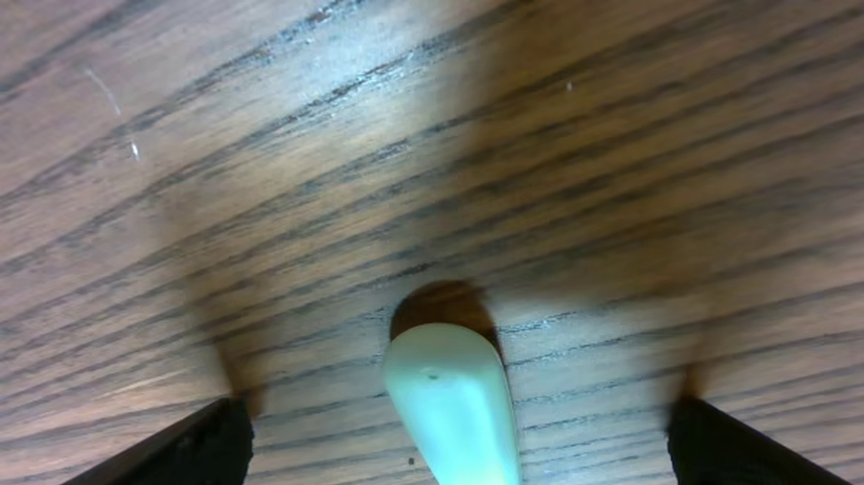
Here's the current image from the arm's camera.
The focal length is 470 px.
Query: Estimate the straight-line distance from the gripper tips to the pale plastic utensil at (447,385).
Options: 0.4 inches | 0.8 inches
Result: 0.8 inches
